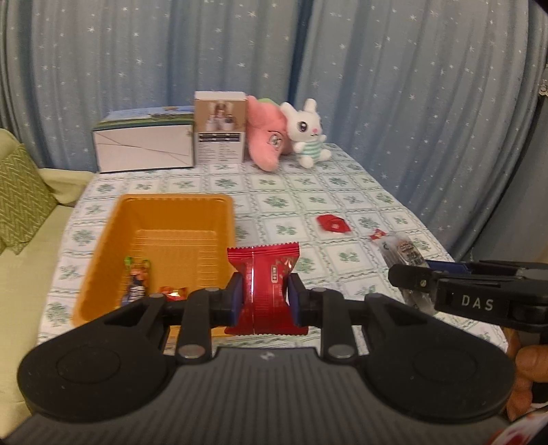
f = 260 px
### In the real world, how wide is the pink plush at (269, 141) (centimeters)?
11.3 centimeters

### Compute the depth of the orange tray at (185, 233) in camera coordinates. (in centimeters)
46.6 centimeters

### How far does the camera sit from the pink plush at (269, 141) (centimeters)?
68.7 centimeters

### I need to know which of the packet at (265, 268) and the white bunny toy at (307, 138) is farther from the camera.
the white bunny toy

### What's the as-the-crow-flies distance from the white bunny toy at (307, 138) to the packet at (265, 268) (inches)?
24.1 inches

